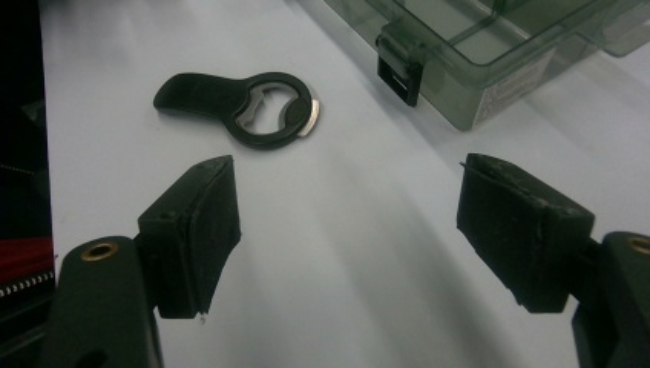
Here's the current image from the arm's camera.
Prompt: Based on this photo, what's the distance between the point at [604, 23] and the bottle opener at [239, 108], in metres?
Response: 0.156

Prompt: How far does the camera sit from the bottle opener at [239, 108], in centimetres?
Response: 17.0

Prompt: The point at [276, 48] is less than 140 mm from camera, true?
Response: No.

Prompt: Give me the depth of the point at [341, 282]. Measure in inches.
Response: 5.1

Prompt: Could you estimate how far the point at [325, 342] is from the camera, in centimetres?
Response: 12.1

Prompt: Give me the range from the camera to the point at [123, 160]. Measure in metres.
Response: 0.184

